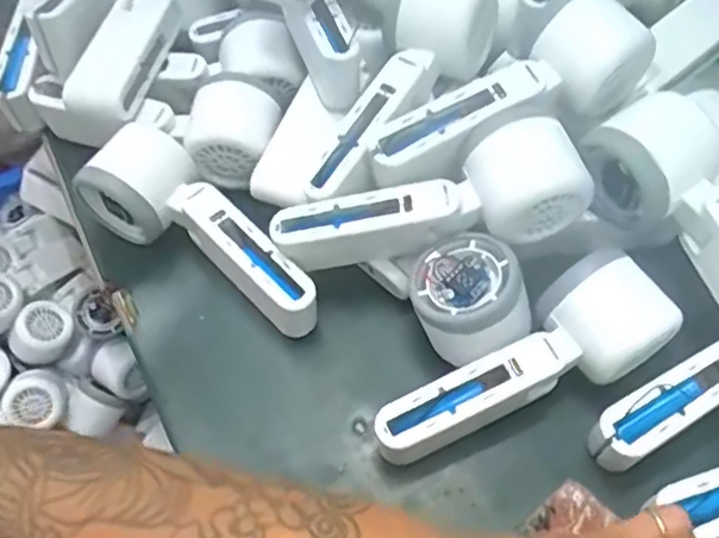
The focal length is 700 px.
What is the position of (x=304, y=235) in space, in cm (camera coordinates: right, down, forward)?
(-2.9, -1.8, 36.9)

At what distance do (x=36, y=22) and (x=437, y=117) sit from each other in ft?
0.831

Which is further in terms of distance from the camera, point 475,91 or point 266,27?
point 266,27

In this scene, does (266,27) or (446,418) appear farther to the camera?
(266,27)

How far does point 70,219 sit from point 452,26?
566 mm

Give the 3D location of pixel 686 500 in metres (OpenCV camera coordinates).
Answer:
(0.149, 0.106, 0.319)

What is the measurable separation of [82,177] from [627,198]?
0.304 m

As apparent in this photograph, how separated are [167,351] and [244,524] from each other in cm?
16.5

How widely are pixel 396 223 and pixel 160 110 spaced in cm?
17.5

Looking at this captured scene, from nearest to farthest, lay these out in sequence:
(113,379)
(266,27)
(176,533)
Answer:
1. (176,533)
2. (266,27)
3. (113,379)

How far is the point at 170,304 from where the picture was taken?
0.403m

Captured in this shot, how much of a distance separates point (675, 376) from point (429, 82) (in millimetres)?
215

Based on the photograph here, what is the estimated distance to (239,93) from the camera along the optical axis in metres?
0.424

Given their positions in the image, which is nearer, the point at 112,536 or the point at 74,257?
the point at 112,536

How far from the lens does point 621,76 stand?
0.388 m

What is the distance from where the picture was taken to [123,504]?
263mm

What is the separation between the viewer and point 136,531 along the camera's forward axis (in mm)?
258

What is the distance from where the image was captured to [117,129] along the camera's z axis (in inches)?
16.80

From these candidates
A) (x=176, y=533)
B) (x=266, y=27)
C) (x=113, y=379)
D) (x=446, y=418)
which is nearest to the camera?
(x=176, y=533)

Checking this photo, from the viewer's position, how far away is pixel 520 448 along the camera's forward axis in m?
0.369

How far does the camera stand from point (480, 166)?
0.365 metres

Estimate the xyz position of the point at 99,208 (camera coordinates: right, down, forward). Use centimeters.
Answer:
(-15.8, -3.7, 42.5)

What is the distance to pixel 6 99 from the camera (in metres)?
0.449
